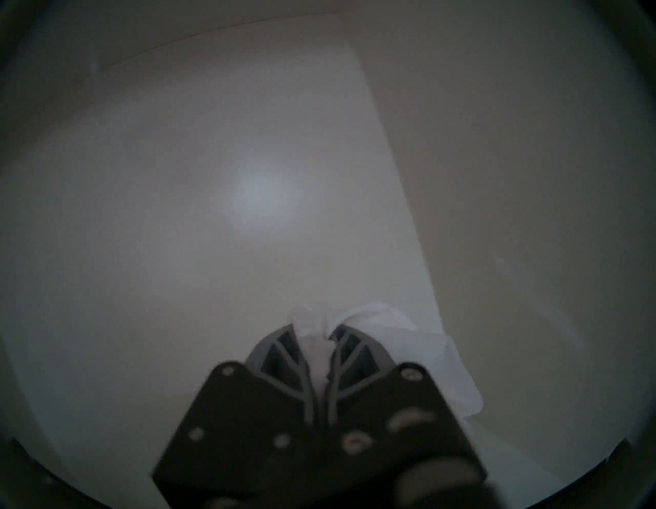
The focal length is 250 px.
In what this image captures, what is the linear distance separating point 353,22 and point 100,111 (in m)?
0.535

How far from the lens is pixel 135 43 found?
373 millimetres

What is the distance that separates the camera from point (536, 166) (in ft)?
0.788

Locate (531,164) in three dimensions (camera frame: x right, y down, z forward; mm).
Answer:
(234, -98, 246)

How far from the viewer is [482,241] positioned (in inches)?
14.10

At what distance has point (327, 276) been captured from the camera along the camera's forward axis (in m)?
0.451

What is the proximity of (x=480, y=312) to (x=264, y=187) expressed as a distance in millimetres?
434

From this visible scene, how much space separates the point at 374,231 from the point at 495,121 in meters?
0.255

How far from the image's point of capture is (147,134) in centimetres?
40.3

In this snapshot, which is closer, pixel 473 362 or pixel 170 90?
pixel 170 90

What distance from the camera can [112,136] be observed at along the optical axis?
1.283ft

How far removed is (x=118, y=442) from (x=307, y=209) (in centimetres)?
61.7

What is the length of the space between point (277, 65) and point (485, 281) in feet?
1.752

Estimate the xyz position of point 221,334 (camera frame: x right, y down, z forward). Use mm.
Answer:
(-180, 146, 425)

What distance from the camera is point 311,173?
0.446 m

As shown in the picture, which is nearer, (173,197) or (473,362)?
(173,197)

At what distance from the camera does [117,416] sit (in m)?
0.391

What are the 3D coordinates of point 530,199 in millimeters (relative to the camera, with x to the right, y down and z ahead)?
(243, -61, 262)

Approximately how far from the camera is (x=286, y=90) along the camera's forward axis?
44.0cm

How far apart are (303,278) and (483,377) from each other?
0.396 meters

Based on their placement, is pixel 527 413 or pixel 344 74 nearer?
pixel 527 413
